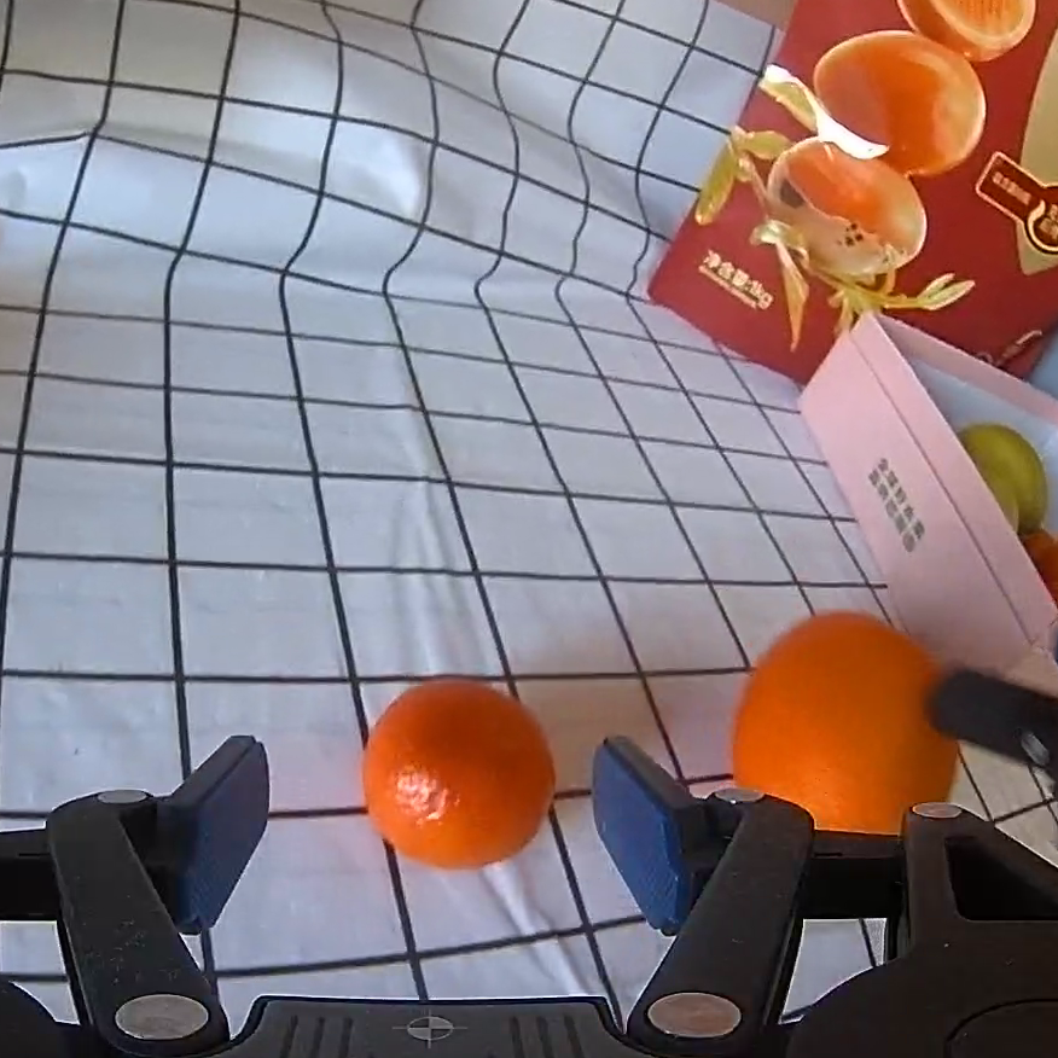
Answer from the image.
For the part of the wrinkled cloth near x=62, y=343 to be deleted by the crop, which half of the frame should be trimmed off, left or right?
=> left
If this photo were rotated 90 degrees clockwise, would the red printed bag near x=968, y=77 end up nearer the top or bottom?
=> bottom
From the viewpoint of someone looking back toward the camera, is the bigger orange near x=841, y=724 left of the small orange near x=459, y=772?
=> yes
